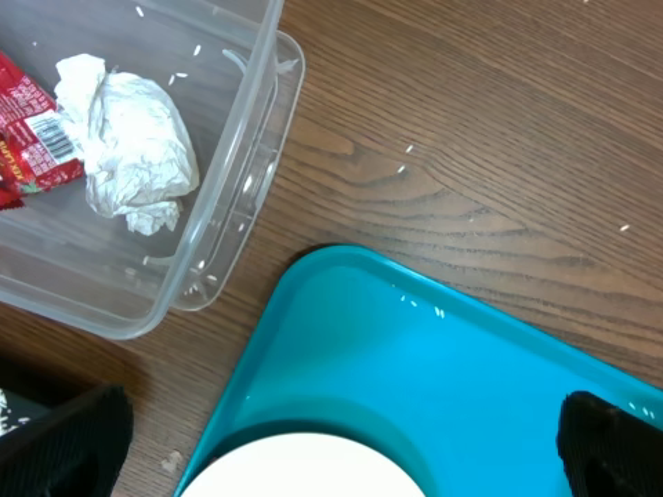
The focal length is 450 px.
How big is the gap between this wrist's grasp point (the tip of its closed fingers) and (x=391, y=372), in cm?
22.0

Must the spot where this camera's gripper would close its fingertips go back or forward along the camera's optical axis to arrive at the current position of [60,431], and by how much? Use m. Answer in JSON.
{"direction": "back", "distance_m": 0.021}

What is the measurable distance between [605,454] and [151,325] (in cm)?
17.9

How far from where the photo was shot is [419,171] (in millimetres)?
304

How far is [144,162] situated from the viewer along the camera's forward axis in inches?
10.15

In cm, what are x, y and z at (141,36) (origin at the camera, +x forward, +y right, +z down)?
(29.1, -12.2, -13.6)

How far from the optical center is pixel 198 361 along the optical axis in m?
0.31

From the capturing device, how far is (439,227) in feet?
1.00

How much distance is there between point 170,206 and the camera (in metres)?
0.27

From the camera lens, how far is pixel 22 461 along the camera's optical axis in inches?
2.62

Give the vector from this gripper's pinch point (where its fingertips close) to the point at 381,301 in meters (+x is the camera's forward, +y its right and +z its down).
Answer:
(0.208, 0.032, 0.002)

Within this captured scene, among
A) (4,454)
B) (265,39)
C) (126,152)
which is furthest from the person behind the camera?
(126,152)

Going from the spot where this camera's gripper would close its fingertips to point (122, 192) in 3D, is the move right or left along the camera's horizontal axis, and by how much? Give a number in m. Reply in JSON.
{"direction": "left", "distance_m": 0.119}

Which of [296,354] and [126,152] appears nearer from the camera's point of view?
[126,152]

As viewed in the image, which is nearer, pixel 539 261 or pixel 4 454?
pixel 4 454

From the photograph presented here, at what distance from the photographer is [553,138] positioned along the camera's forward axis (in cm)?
30.5

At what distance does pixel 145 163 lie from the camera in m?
0.26

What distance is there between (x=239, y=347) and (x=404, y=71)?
21.8cm

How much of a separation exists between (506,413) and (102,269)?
29.1cm

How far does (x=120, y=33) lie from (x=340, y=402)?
0.28m

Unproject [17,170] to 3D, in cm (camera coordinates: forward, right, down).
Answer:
(26.3, -18.1, -4.5)

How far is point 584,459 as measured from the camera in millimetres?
84

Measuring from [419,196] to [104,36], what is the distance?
229 mm

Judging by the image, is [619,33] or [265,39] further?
[619,33]

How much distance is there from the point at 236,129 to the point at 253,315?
0.484 ft

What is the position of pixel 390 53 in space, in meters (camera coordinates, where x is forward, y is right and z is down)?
(0.302, 0.040, -0.132)

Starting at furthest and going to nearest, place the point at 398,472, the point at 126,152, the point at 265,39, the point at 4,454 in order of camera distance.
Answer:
1. the point at 398,472
2. the point at 126,152
3. the point at 265,39
4. the point at 4,454
